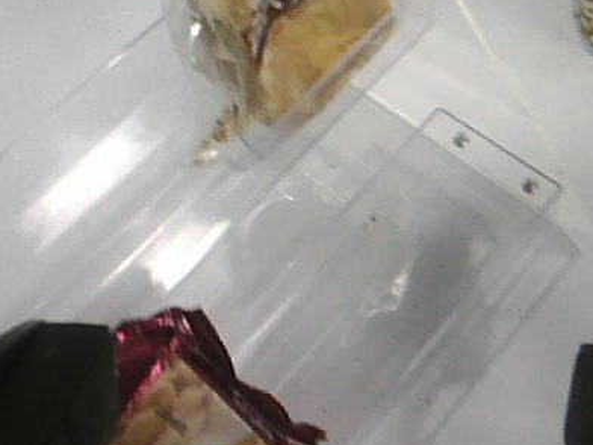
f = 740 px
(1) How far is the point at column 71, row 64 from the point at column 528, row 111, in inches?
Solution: I get 11 in.
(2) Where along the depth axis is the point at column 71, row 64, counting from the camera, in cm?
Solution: About 49 cm.
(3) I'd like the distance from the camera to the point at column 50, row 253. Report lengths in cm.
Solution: About 43 cm from the camera.
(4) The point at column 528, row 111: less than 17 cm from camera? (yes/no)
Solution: No
